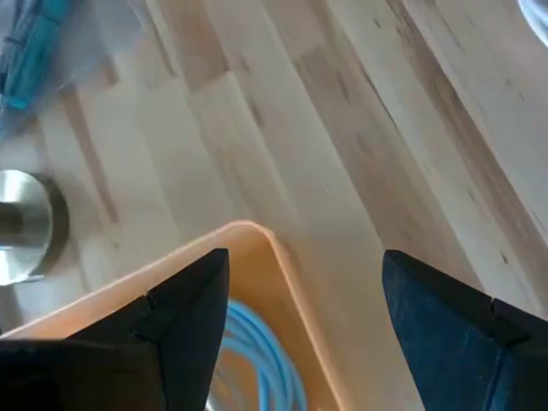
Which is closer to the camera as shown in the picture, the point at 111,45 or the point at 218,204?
the point at 218,204

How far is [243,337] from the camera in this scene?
0.248 meters

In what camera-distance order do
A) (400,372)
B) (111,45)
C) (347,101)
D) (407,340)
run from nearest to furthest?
1. (407,340)
2. (400,372)
3. (347,101)
4. (111,45)

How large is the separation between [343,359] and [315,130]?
16.2 cm

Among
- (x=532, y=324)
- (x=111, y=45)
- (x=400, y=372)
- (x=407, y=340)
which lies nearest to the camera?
(x=532, y=324)

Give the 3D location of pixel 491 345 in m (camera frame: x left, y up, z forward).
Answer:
(-0.037, -0.024, 0.061)

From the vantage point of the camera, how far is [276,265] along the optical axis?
268 mm

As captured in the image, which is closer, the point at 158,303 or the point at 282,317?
the point at 158,303

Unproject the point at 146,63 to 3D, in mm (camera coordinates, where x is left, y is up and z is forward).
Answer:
(109, 122, 320)

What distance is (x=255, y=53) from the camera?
0.294m

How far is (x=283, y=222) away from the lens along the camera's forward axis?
0.271 metres

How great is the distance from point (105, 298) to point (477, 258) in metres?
0.279

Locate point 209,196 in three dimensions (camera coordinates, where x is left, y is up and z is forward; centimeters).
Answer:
(5.0, 0.7, 28.9)

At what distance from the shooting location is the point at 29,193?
12.34 inches

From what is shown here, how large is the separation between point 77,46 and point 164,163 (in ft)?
0.496

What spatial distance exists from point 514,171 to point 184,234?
0.776 ft

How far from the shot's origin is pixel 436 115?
253 millimetres

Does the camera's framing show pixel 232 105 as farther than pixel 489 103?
Yes

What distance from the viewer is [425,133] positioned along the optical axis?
0.830 ft

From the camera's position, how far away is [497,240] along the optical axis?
23.4cm

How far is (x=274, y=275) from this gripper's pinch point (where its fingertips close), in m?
0.162

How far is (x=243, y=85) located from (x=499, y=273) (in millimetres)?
226

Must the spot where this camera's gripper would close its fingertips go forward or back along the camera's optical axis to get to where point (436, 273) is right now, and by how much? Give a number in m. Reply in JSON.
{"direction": "back", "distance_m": 0.021}

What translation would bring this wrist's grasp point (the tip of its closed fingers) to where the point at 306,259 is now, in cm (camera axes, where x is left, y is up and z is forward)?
(-1.2, -1.8, 15.4)

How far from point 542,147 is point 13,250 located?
1.322 feet

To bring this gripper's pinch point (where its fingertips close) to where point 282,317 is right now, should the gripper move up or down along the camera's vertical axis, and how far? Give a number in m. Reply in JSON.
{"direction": "down", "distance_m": 0.060}

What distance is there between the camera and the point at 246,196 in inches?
11.06
